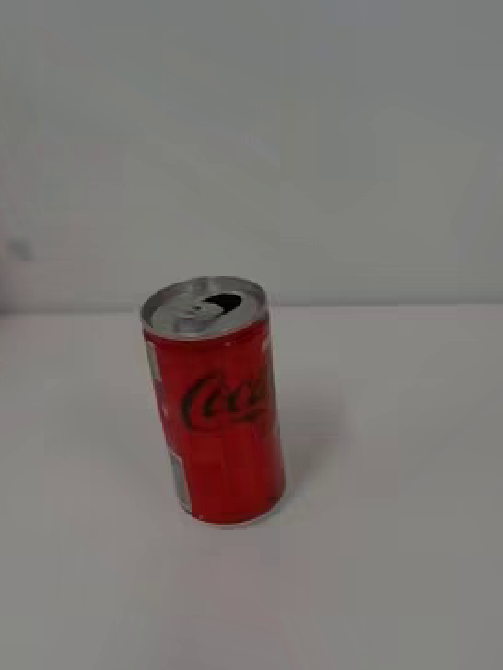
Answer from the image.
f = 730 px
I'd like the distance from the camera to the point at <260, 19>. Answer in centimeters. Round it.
44 cm
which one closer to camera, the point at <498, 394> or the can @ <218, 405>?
the can @ <218, 405>
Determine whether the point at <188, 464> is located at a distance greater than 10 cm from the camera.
yes
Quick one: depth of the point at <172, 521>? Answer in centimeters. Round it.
34 cm
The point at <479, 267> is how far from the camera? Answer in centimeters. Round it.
50 cm
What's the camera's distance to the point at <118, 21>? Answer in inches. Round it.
18 in
